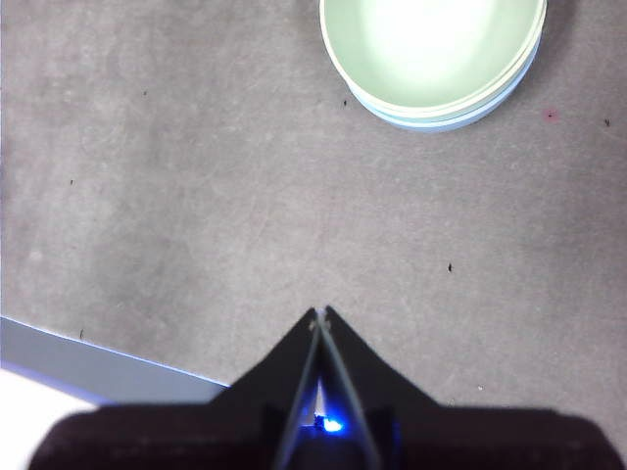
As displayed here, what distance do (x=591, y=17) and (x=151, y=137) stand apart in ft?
1.291

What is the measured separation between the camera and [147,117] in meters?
0.448

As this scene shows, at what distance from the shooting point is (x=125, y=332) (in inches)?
16.29

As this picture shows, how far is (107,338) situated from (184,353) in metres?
0.086

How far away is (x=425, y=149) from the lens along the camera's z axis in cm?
35.3

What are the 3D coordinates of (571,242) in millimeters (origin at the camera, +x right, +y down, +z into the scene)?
(174, 6, 309)

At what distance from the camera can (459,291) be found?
0.326 metres

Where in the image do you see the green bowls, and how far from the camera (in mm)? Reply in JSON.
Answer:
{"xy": [431, 48], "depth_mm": 353}

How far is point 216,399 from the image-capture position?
0.263 feet

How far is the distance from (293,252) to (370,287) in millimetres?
73

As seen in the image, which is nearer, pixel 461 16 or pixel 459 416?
pixel 459 416

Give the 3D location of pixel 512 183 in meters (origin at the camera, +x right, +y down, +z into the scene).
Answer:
(0.142, -0.037, 0.328)

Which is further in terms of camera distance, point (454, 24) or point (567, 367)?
point (454, 24)

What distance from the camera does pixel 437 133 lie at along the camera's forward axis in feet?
1.156

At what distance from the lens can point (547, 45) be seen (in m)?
0.337

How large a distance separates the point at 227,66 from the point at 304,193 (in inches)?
6.12

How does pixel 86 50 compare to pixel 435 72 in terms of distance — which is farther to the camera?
pixel 86 50

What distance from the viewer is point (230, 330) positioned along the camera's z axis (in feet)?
1.249
